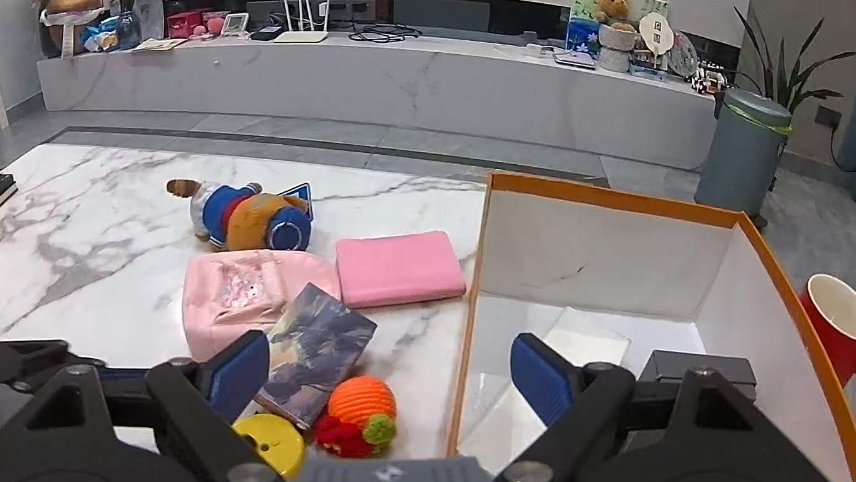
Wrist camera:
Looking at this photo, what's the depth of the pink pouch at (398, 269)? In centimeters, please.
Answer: 39.3 centimeters
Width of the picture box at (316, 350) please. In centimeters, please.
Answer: 5.6 centimeters
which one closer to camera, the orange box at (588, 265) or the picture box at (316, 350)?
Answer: the picture box
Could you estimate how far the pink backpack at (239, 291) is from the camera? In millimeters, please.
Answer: 338 millimeters
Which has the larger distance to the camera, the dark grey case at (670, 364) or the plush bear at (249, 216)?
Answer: the plush bear
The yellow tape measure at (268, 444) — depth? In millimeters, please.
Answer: 252 millimeters
